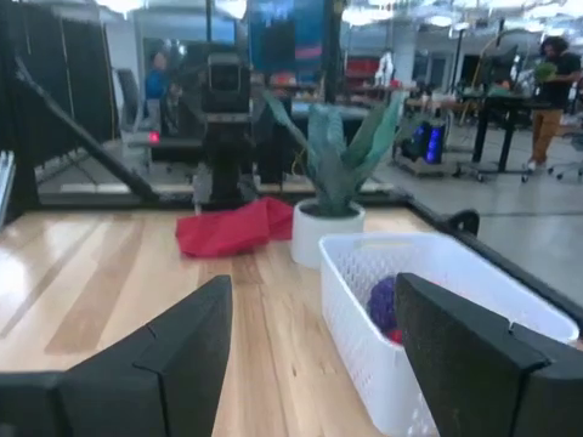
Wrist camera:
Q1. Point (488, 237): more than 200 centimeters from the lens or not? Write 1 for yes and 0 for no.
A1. 1

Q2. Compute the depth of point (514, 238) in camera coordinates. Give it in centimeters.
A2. 307.6 centimeters

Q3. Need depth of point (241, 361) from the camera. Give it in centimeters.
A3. 35.9 centimeters

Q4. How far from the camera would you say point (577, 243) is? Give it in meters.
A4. 3.024 meters

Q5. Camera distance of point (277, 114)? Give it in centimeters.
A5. 56.2 centimeters

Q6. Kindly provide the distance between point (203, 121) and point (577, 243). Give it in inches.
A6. 133.2 inches

